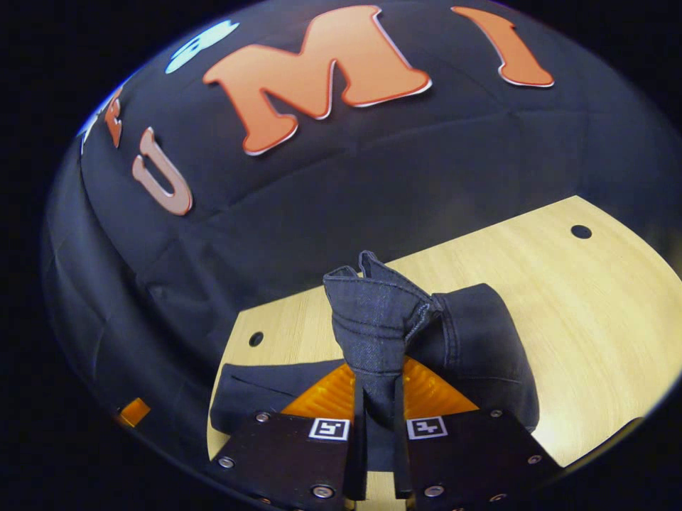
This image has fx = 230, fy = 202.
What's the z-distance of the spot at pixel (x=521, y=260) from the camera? Approx. 255 millimetres
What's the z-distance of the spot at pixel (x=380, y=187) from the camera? Approx. 362 millimetres
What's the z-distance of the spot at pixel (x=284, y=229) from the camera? Approx. 408 millimetres
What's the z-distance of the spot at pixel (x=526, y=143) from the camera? Approx. 296 millimetres
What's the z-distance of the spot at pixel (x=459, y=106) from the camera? Approx. 276 millimetres
